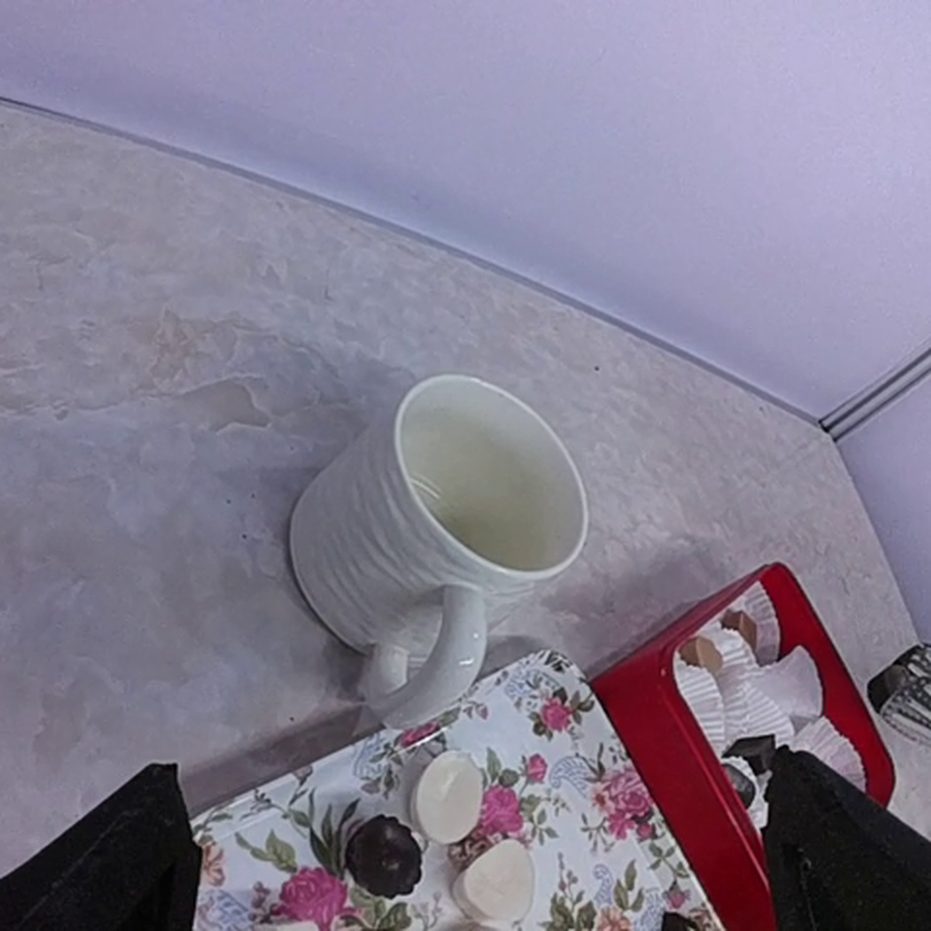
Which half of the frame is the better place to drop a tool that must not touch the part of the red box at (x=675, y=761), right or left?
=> left
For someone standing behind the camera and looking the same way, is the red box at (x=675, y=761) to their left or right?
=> right
